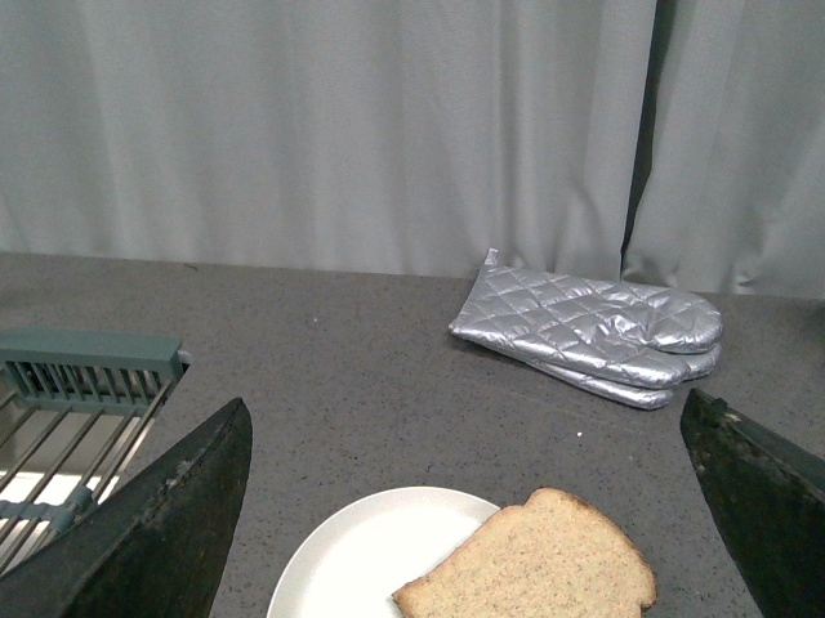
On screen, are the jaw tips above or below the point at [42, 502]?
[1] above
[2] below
[1]
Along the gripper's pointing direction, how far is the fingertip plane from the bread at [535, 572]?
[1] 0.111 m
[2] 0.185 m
[1]
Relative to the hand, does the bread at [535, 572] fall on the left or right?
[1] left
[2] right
[2]
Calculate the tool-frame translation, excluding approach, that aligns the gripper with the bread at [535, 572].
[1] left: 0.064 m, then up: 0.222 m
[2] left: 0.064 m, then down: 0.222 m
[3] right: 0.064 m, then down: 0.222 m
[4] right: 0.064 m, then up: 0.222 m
[3]
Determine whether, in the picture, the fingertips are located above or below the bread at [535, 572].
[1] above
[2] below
[1]
